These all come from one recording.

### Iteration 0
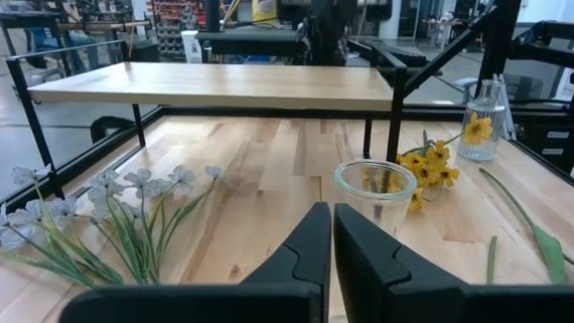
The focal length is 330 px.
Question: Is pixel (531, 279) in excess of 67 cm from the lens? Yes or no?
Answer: no

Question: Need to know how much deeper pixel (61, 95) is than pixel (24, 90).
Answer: That's about 9.4 cm.

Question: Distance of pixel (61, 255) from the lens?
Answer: The camera is 34.9 cm from pixel (61, 255).


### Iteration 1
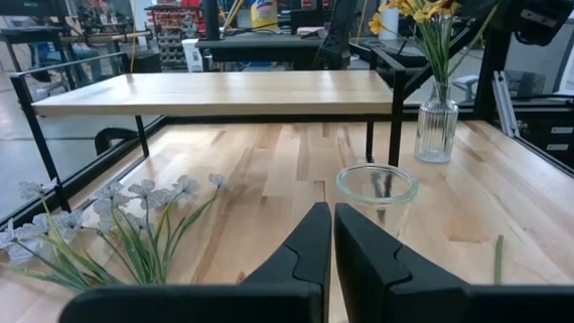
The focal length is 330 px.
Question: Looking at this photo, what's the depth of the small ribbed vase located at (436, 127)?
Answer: It's roughly 50.9 cm from the lens.

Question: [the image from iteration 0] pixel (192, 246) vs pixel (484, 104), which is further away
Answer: Pixel (484, 104) lies farther out.

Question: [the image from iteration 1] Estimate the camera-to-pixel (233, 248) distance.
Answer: 38.8 cm.


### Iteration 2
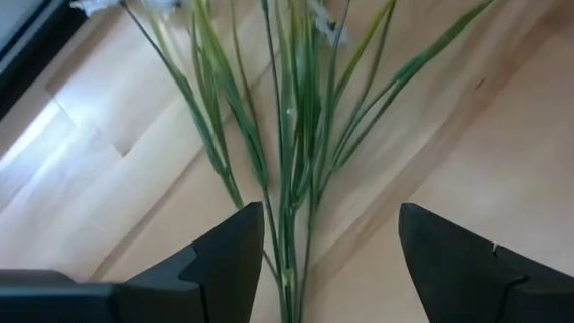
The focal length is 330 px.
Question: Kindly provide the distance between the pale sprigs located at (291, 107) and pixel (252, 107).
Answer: 2.5 cm

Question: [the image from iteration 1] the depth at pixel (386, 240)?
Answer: About 7.5 cm from the camera.

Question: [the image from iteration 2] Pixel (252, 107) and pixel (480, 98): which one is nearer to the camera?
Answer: Pixel (480, 98) is closest.

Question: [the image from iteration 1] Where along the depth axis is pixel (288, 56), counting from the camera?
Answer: It's roughly 113.8 cm from the lens.

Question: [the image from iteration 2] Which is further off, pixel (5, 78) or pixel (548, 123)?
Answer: Pixel (5, 78) is further.

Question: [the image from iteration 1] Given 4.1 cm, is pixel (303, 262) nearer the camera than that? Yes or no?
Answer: no

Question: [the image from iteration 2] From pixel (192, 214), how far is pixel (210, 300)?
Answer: I'd say 13.7 cm.

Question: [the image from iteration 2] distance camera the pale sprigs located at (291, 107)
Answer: 18.5 cm.

